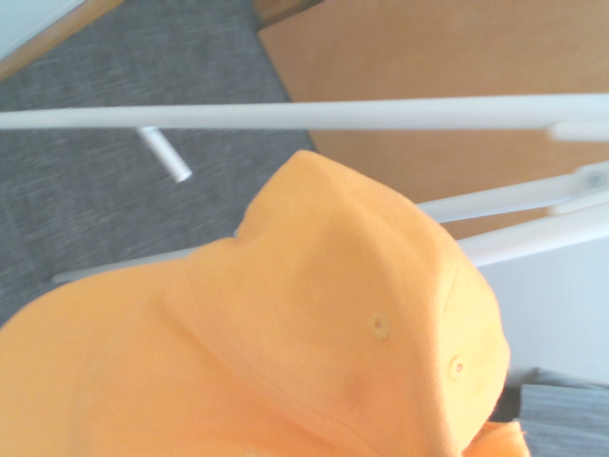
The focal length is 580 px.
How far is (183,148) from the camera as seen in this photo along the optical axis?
5.113ft

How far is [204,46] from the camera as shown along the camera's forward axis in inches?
64.37

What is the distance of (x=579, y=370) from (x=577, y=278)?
1.175 ft

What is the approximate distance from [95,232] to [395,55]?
36.74 inches

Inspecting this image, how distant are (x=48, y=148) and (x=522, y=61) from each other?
1.174m

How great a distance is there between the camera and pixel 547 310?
1.828m

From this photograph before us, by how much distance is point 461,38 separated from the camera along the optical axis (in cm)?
152.7

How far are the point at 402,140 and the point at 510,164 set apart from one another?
1.070ft

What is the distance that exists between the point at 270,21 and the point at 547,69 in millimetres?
819

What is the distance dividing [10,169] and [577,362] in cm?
171.5

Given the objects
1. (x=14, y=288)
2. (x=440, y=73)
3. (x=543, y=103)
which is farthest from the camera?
(x=440, y=73)

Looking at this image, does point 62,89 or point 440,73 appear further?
point 440,73

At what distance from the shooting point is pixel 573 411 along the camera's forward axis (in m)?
1.857

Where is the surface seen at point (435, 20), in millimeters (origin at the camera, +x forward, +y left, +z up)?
(1529, -341, 534)

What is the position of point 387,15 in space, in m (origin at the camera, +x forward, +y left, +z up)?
(1.579, -0.223, 0.564)

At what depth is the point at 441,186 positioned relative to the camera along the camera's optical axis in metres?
1.808

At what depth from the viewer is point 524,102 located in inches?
12.82

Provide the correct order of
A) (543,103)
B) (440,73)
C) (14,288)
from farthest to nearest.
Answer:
(440,73)
(14,288)
(543,103)

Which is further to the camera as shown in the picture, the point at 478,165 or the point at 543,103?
the point at 478,165

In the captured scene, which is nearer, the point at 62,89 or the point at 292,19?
the point at 62,89

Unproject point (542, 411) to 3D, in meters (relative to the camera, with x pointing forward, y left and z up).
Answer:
(1.909, -0.777, -0.618)

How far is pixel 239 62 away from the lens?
1.733m

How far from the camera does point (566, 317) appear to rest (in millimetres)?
1804
